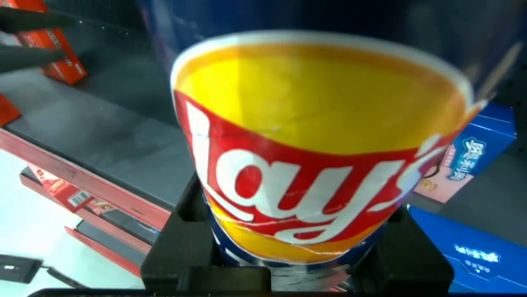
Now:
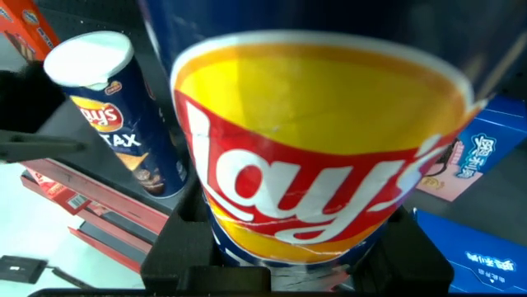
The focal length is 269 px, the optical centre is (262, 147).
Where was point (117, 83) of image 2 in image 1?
moved
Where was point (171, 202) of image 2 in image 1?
[175, 200]
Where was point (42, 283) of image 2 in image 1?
[37, 283]
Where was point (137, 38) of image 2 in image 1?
[141, 40]
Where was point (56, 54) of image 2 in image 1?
moved
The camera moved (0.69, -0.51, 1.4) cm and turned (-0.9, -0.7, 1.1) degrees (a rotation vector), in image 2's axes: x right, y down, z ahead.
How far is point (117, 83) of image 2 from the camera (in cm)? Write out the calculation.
Match in image 1: it moved, so can't triangulate
Estimated depth ≈ 20.2 cm
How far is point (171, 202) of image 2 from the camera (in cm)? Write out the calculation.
Match in image 1: (175, 200)
Lens distortion: small
Corrected for the turn = (175, 200) rotated by (0.9, 0.7, -1.1) degrees = (180, 197)
Shift in x = 180 - 171 = 9 px, too small to triangulate
Estimated depth ≈ 36.4 cm
